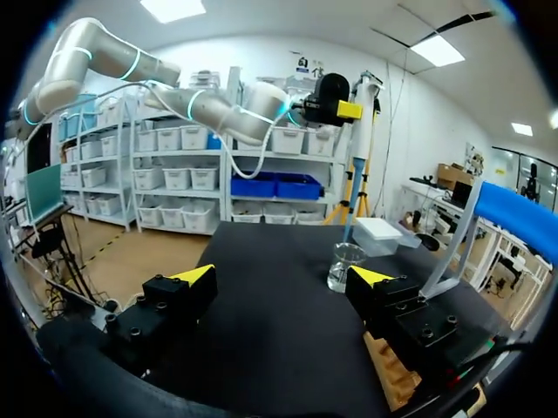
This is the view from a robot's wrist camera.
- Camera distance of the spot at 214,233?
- about 0.51 metres
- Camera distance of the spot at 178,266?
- about 1.36 metres
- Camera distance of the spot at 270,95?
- about 0.40 metres
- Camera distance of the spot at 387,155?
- about 2.18 metres
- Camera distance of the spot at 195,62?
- about 1.68 metres
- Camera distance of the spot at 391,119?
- about 2.07 metres
